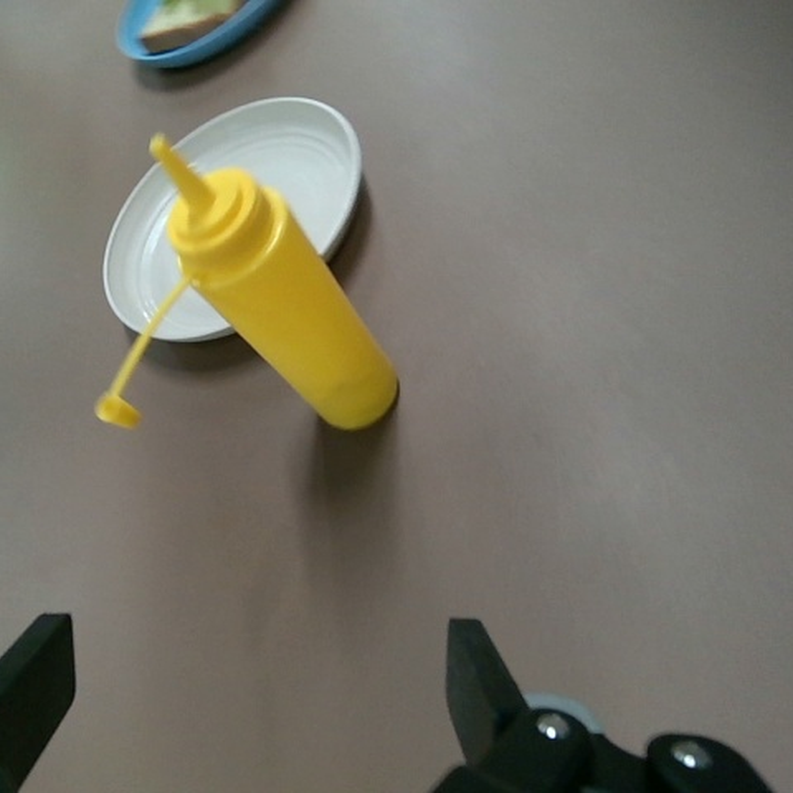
Prompt: Tell me how far the end effector's fingertips are from the yellow bottle near column 280, row 306. Use inches.
Response: 5

